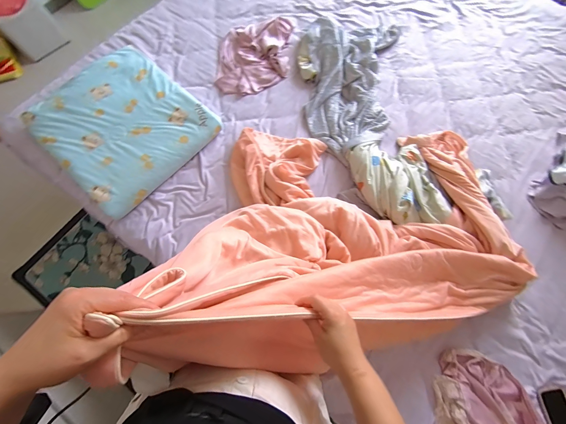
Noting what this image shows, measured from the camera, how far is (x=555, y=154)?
3.135 feet

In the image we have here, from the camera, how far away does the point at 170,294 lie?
0.359 m

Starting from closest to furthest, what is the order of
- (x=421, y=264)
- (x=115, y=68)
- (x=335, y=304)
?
(x=335, y=304) < (x=421, y=264) < (x=115, y=68)

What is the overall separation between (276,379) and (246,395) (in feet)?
0.244

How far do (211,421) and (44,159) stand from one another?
3.180ft

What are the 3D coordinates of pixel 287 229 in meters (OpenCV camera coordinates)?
(0.012, 0.047, 0.718)

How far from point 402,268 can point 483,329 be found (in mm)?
366

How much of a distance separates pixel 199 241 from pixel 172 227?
273 millimetres

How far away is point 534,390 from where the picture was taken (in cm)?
74.4

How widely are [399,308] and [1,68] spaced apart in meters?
2.439

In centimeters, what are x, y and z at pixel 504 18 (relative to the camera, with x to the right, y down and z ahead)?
(98.3, -85.6, 115.1)

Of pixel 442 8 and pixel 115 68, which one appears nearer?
pixel 115 68

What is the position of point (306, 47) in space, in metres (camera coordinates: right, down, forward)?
(0.092, -0.660, 1.040)

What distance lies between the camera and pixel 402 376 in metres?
0.730

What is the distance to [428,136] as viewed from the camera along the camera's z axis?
3.063 ft

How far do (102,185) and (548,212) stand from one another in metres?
1.454

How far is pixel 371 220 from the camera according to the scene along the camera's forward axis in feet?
2.485

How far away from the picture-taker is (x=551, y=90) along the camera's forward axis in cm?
104.8

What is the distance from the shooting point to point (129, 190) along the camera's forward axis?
31.03 inches

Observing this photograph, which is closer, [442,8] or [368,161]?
[368,161]

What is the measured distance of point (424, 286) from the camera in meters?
0.732

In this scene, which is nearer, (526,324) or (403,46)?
(526,324)

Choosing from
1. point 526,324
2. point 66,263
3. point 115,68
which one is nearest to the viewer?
point 526,324
